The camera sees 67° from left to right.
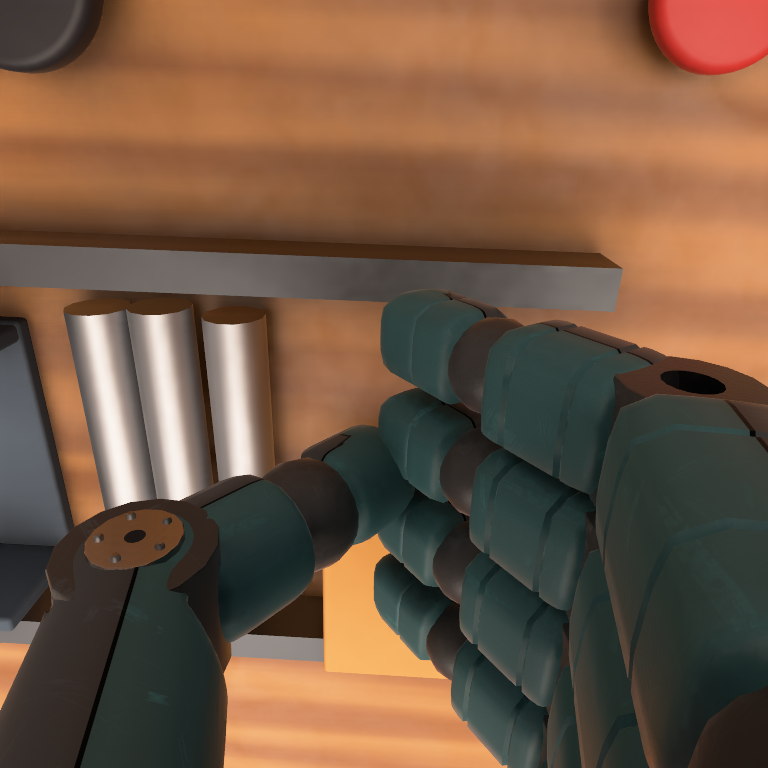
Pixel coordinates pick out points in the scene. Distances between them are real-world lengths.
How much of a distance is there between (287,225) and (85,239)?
7.9 centimetres

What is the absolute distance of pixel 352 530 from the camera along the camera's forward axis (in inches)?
5.66

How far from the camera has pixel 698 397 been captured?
87 mm

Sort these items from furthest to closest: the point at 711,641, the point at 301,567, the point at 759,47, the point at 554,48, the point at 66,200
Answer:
the point at 66,200, the point at 554,48, the point at 759,47, the point at 301,567, the point at 711,641

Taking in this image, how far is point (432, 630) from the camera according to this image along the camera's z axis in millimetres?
163

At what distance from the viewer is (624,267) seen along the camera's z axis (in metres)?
0.238

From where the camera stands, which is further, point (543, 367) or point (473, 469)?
point (473, 469)

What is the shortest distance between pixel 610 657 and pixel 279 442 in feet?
0.702

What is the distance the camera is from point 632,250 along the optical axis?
23.5 centimetres

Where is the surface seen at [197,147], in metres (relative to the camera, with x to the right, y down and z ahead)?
(-0.073, -0.092, 0.226)

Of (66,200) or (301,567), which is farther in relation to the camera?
(66,200)

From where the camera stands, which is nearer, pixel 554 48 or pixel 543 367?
pixel 543 367

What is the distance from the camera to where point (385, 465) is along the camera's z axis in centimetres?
15.3

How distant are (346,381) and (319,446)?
109mm

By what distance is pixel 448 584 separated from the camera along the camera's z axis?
14.8 centimetres

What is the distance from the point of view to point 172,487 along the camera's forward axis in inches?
10.26

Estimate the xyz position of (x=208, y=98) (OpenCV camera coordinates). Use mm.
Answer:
(-66, -108, 219)

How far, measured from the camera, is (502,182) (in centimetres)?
22.6

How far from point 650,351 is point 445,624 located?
0.096 m

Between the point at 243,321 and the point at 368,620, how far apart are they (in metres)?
0.140

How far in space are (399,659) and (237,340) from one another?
0.528 feet

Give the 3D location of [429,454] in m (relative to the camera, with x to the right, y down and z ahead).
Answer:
(0.011, 0.017, 0.142)

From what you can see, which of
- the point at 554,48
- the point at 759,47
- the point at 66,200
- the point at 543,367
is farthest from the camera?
the point at 66,200
